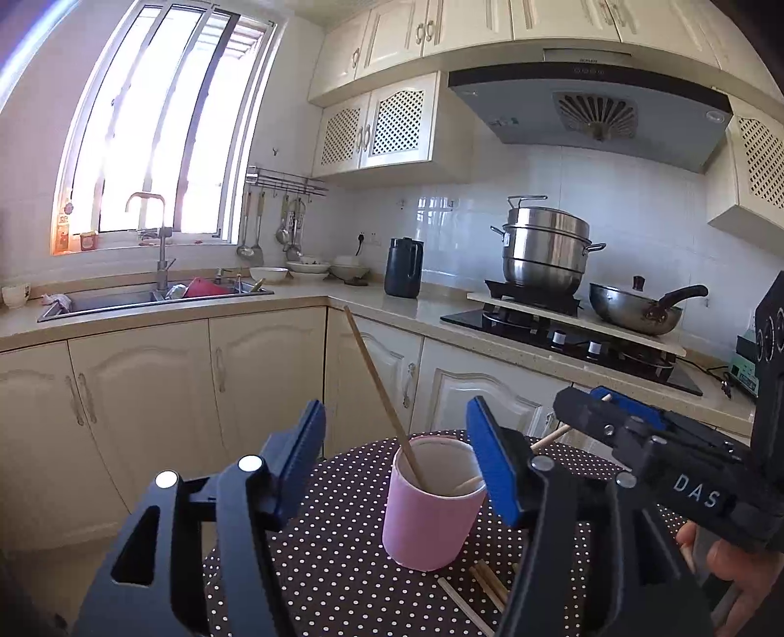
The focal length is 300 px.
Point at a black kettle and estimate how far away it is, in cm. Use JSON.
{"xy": [404, 267], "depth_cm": 114.1}
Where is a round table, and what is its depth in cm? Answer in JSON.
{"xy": [332, 544], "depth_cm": 23.1}
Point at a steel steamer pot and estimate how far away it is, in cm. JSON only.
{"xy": [544, 249], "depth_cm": 76.2}
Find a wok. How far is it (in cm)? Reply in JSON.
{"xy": [636, 306], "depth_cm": 57.6}
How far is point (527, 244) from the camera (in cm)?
78.8
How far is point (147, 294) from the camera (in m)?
0.848
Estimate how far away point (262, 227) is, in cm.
132.0
